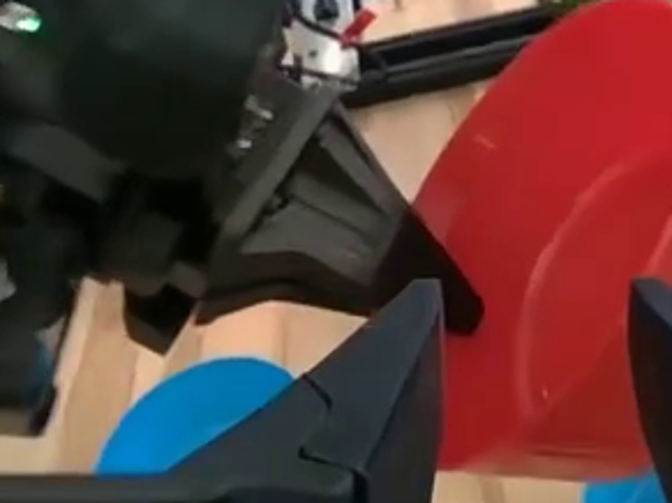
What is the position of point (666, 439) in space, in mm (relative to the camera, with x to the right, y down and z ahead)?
(40, 23, 87)

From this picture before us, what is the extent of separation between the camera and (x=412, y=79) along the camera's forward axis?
2.109ft

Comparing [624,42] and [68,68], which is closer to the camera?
[68,68]

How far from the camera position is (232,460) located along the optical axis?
0.062 metres

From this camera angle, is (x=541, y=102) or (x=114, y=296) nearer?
(x=541, y=102)

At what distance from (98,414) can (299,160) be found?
357 mm

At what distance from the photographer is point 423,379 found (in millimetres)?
85

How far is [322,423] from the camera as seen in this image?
6.7 cm

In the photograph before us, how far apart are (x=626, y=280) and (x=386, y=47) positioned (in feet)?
1.723

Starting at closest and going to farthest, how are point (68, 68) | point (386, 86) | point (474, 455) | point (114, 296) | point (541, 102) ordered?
1. point (68, 68)
2. point (474, 455)
3. point (541, 102)
4. point (114, 296)
5. point (386, 86)

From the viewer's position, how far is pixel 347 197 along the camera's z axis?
0.208 metres

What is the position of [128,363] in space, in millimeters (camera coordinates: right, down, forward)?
(-131, 72, 531)

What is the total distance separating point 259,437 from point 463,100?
23.27 inches

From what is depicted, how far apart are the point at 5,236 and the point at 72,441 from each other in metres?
0.353

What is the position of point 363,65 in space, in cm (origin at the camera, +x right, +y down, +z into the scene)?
(2.6, -16.5, 66.4)

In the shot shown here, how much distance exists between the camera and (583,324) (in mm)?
197

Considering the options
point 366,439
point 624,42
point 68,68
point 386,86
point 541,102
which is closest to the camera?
point 366,439

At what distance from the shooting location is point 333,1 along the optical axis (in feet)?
2.407

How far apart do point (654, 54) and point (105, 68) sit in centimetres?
13.1

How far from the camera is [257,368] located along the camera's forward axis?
0.442m

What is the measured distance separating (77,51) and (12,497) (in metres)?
0.109

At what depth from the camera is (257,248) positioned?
0.626ft
